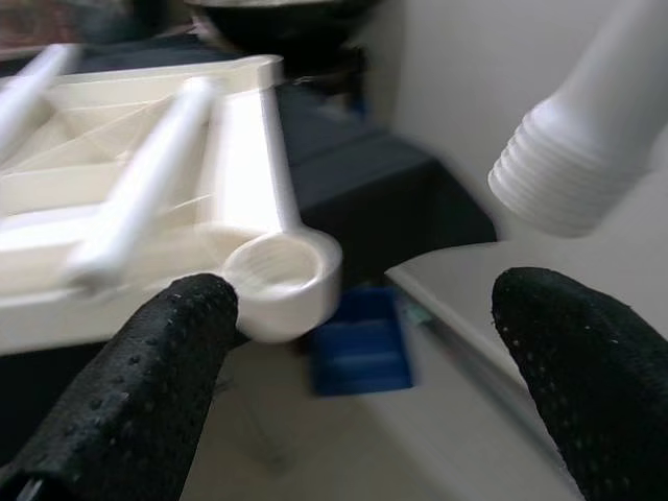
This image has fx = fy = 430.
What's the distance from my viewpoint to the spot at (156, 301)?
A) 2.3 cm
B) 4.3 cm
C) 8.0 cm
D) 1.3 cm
C
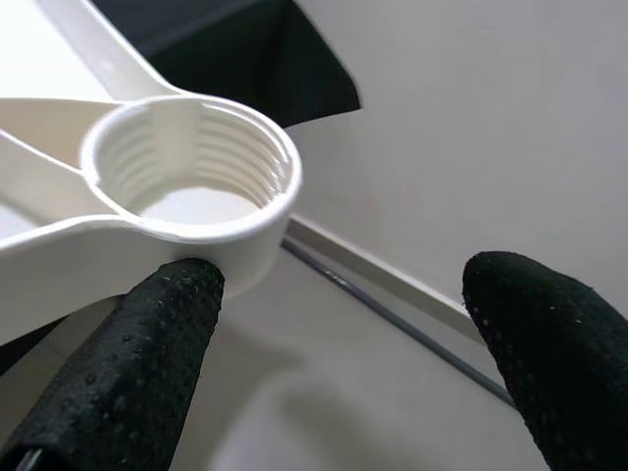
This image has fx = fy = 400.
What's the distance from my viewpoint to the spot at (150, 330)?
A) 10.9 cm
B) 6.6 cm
B
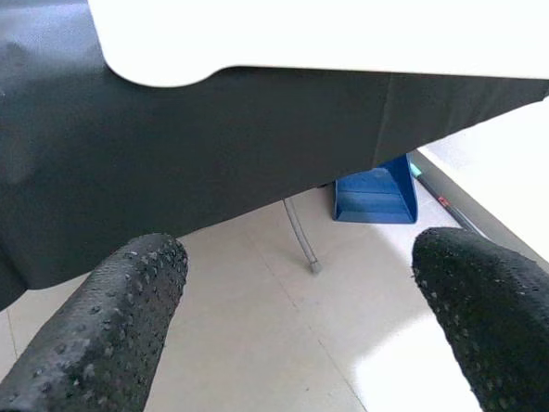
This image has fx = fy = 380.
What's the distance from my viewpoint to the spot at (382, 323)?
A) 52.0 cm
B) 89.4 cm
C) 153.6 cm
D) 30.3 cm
B
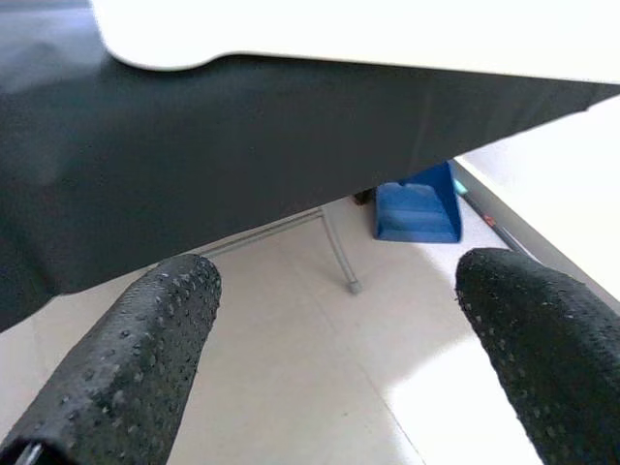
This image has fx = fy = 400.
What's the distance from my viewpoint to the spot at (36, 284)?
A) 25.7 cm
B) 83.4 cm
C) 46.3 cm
A
